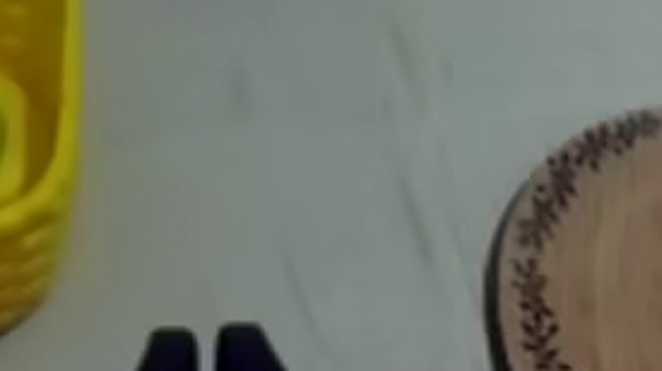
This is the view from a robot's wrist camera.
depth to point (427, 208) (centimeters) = 51.8
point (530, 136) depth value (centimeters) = 55.5
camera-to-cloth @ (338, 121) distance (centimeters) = 55.7
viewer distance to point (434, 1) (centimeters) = 62.8
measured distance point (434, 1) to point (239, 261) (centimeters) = 24.5
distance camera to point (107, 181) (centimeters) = 52.2
